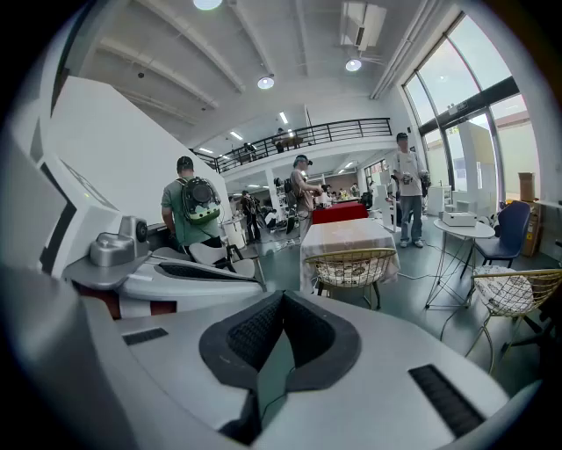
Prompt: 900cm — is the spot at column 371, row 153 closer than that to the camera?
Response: yes

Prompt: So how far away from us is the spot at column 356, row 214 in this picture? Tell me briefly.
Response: Looks like 163cm.

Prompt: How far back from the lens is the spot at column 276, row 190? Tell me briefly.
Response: Estimated at 478cm.

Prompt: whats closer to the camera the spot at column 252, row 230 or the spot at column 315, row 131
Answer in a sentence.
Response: That would be the spot at column 252, row 230.

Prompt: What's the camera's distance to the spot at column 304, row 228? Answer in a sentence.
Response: The depth is 201cm.

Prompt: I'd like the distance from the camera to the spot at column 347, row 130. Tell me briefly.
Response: Roughly 412cm.

